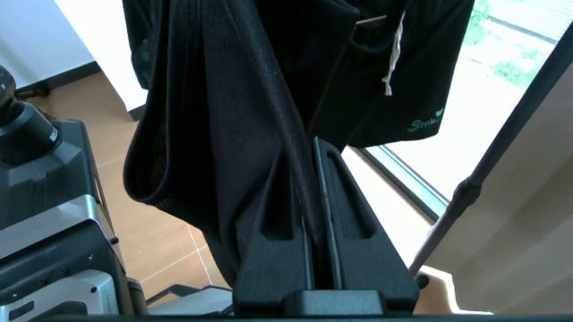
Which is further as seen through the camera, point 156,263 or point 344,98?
point 156,263

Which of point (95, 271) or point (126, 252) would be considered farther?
point (126, 252)

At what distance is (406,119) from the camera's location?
715 mm

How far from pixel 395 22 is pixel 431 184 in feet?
3.503

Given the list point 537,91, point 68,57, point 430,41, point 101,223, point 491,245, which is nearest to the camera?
point 537,91

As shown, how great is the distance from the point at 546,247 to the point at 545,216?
9.2 centimetres

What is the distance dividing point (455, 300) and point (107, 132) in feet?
6.841

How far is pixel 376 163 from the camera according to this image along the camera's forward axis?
1494 mm

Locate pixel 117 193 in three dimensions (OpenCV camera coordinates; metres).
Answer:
(-0.881, 0.175, 1.527)

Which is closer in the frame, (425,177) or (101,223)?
(101,223)

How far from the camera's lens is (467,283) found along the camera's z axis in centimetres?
102.7

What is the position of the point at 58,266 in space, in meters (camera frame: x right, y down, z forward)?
(-0.308, 0.146, 0.391)

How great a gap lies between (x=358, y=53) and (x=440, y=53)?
8.43 inches

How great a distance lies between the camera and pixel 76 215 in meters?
0.418

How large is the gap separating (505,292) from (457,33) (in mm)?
818

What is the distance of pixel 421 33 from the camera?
0.538 m

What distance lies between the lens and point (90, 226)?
1.367 ft

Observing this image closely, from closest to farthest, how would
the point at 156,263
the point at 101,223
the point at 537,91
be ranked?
the point at 537,91 < the point at 101,223 < the point at 156,263

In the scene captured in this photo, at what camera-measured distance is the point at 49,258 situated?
394mm

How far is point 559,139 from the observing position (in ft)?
1.820

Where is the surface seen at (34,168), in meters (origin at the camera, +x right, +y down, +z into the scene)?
(-0.413, 0.013, 0.473)

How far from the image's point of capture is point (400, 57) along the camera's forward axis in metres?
0.567

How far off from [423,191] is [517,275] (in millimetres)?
570
